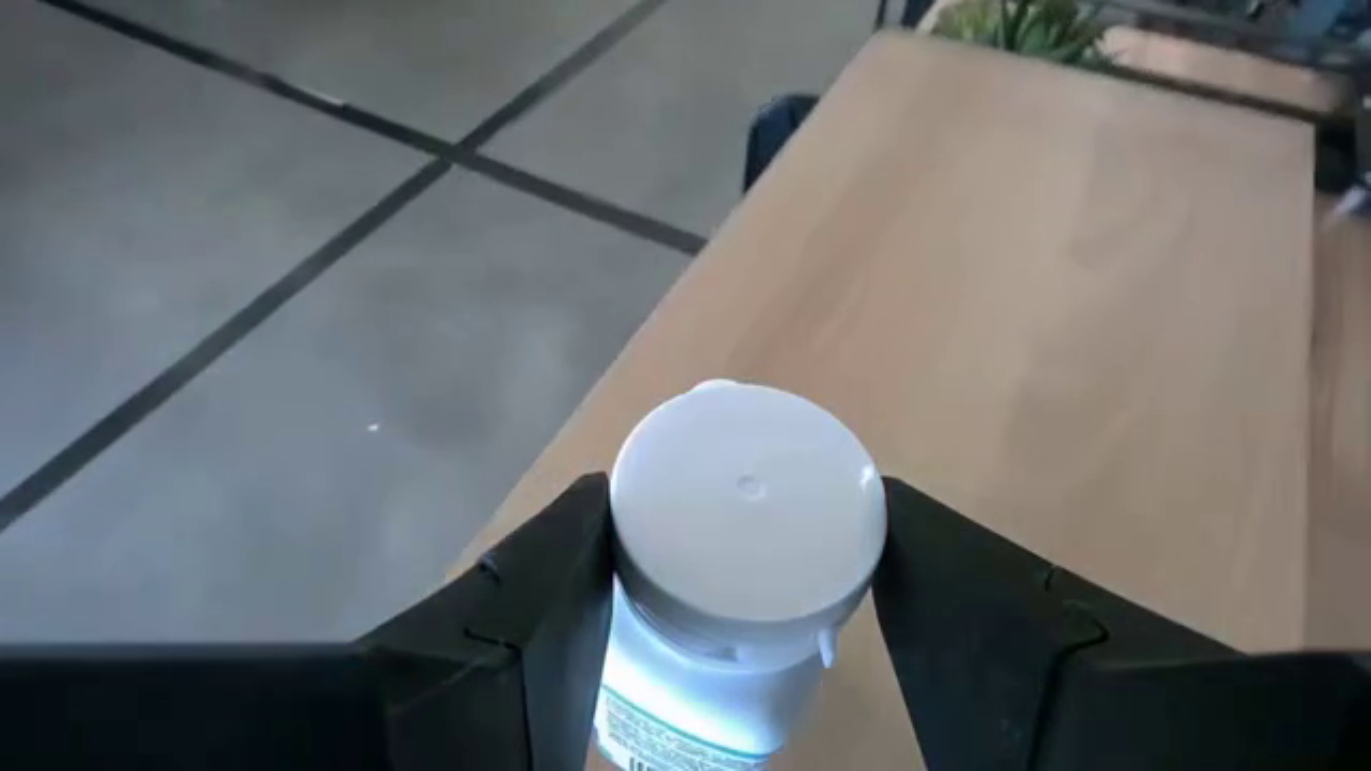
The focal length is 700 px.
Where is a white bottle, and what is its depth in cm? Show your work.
Location: (744, 480)
Opposite edges: (617, 571), (865, 588)
Apparent span = √((865 - 617)² + (588 - 571)²) = 249 px
Physical span ≈ 3.0 cm
Depth = focal length · physical span / apparent span = 700 · 3.0 / 249 = 8.4 cm
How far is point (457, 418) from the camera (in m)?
1.38
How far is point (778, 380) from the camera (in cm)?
21.9
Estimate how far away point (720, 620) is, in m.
0.08
